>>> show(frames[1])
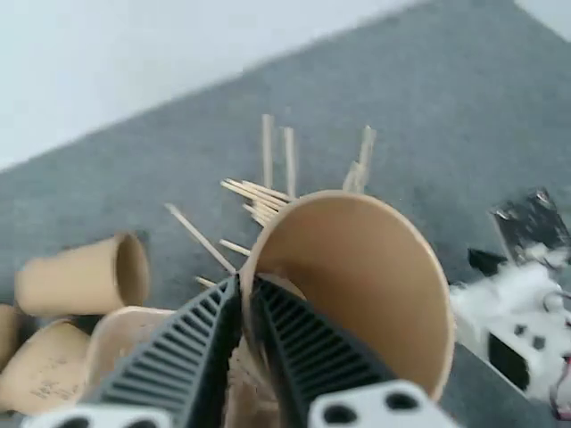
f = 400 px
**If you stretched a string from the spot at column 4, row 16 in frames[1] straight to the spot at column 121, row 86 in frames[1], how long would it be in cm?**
14.9 cm

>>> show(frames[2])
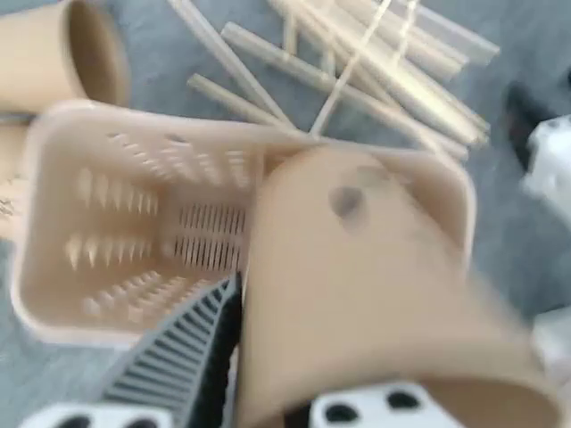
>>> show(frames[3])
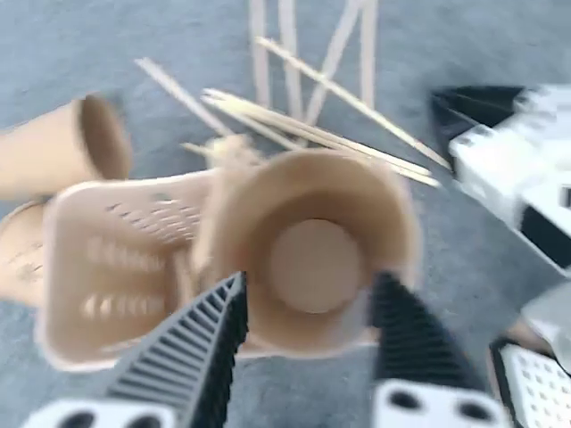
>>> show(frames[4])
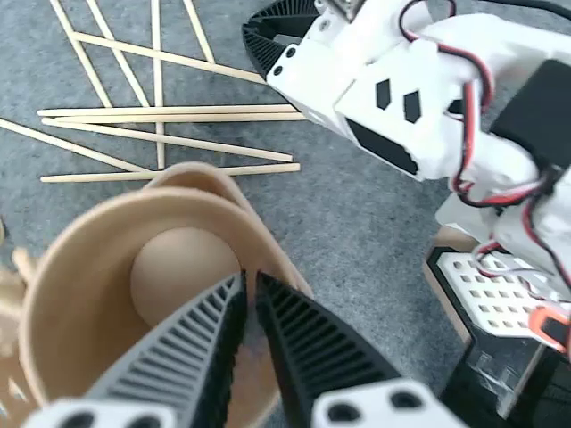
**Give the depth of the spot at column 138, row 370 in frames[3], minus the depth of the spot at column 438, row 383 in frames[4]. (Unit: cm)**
-18.9 cm

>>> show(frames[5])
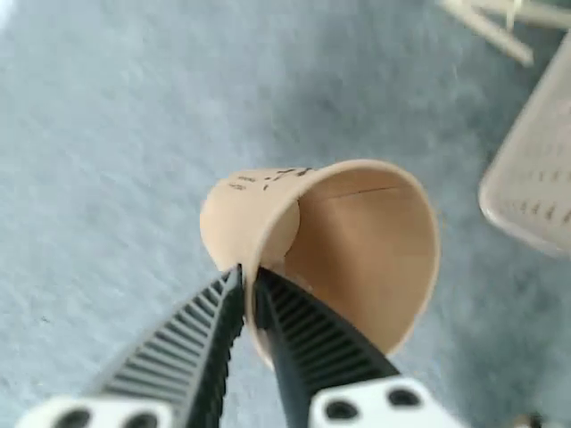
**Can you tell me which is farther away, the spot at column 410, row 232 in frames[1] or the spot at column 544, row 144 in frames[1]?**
The spot at column 544, row 144 in frames[1]

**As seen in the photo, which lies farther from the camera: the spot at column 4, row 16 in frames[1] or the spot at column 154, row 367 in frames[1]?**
The spot at column 4, row 16 in frames[1]

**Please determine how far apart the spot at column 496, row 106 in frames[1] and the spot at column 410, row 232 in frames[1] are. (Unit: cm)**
51.5 cm

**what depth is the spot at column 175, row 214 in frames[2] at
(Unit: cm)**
28.4 cm

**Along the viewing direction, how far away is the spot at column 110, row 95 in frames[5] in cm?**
32.6 cm

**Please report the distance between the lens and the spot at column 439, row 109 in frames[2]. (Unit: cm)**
30.1 cm

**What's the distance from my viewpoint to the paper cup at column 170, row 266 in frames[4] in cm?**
21.0 cm

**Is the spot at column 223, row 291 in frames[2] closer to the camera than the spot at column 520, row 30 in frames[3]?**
Yes

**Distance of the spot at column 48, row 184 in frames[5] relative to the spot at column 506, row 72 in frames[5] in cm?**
35.9 cm

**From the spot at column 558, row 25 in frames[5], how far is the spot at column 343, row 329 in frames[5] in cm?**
23.7 cm

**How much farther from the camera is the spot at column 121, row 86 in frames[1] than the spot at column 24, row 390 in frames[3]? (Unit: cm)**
21.2 cm

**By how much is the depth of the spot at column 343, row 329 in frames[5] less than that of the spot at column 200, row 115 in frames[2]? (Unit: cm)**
18.6 cm

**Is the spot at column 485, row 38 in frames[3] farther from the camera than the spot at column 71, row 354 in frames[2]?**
Yes

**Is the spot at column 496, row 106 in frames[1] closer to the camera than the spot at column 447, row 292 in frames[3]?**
No

